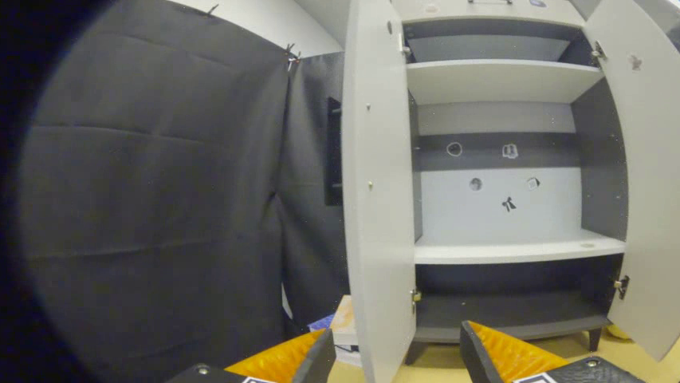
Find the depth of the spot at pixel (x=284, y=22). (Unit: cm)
about 196.5 centimetres
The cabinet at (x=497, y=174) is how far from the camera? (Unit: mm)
about 643 millimetres
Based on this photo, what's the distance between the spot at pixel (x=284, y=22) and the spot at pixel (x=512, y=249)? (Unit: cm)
about 272.3 centimetres
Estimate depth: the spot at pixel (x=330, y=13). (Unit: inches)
about 92.8 inches
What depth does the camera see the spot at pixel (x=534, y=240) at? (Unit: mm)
about 589 millimetres
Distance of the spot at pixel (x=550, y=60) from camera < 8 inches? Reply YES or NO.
NO
